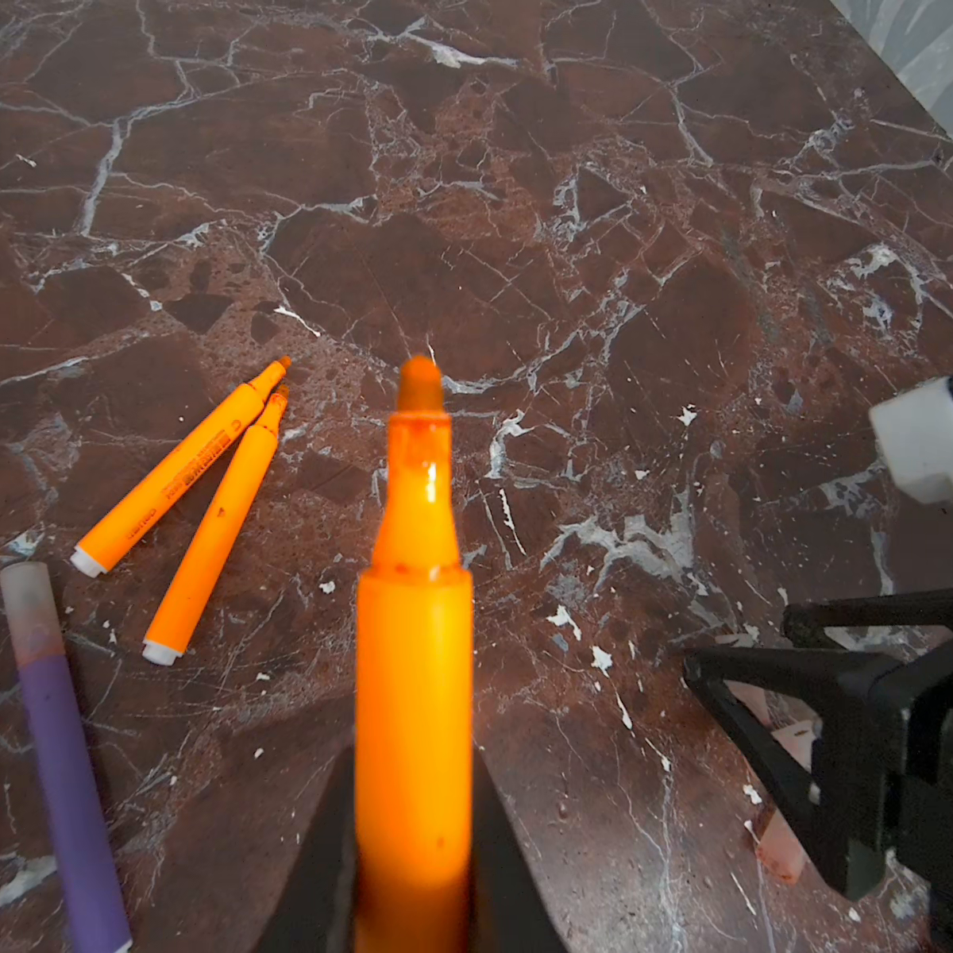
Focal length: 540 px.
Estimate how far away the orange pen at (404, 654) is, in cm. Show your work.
True size ≈ 1.4 cm
Opposite edges: (357, 654), (472, 655)
Size in the image = √((472 − 357)² + (655 − 654)²) = 115 px
Depth = focal length × true size / size in the image = 540 × 1.4 / 115 = 6.6 cm
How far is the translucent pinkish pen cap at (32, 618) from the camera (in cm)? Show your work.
True size ≈ 3.5 cm
Opposite edges: (20, 563), (41, 658)
Size in the image = √((41 − 20)² + (658 − 563)²) = 97 px
Depth = focal length × true size / size in the image = 540 × 3.5 / 97 = 19.5 cm
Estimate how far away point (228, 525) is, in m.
0.22
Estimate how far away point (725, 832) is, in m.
0.22
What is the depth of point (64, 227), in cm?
27.6
